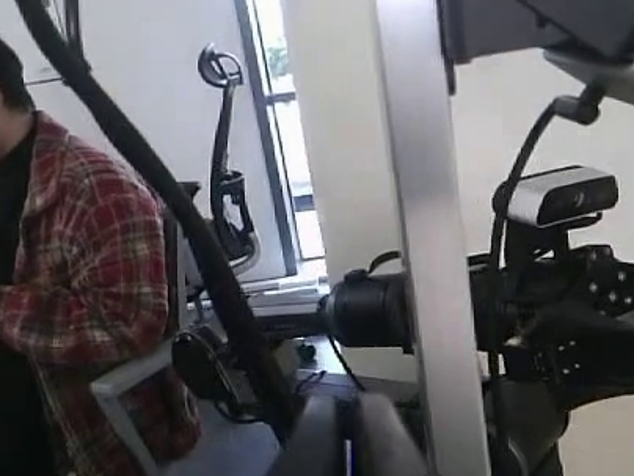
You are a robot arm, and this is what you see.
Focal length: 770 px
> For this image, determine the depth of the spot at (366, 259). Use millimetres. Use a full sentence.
From the viewpoint of this photo, the spot at (366, 259) is 1019 mm away.
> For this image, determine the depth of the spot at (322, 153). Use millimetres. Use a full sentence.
From the viewpoint of this photo, the spot at (322, 153) is 974 mm away.
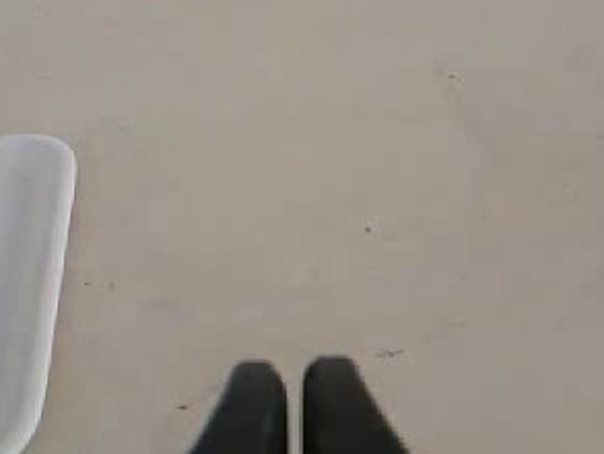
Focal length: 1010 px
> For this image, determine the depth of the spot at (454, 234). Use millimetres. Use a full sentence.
From the viewpoint of this photo, the spot at (454, 234) is 392 mm away.
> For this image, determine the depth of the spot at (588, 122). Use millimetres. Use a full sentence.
From the viewpoint of this photo, the spot at (588, 122) is 436 mm away.
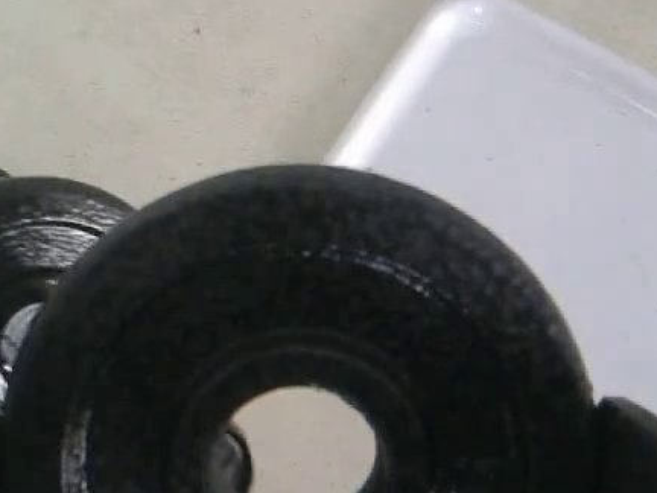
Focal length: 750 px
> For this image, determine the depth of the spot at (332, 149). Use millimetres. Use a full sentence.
From the viewpoint of this photo, the spot at (332, 149) is 381 mm away.
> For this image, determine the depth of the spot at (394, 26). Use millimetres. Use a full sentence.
From the viewpoint of this photo, the spot at (394, 26) is 391 mm away.
